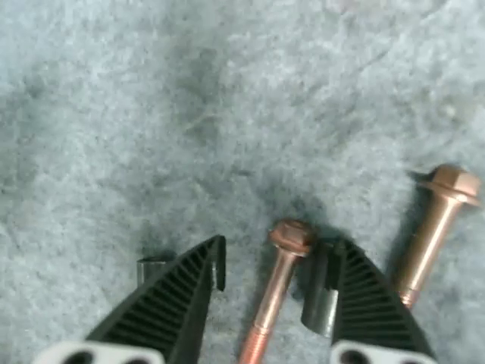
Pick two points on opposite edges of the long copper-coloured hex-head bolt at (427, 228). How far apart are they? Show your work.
Real size ~ 4.5 cm
Edges: (395, 278), (464, 171)
Apparent size = sqrt((464 - 395)**2 + (278 - 171)**2) = 127 px
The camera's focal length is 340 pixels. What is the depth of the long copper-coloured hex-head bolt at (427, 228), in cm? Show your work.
Distance from the camera = focal length * real size / apparent size = 340 * 4.5 / 127 = 12.0 cm
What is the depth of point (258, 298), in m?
0.148
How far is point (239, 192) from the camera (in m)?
0.151
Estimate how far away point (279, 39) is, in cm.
14.6
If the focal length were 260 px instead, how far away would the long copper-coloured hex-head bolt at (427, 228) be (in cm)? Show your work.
Distance from the camera = focal length * real size / apparent size = 260 * 4.5 / 127 = 9.2 cm
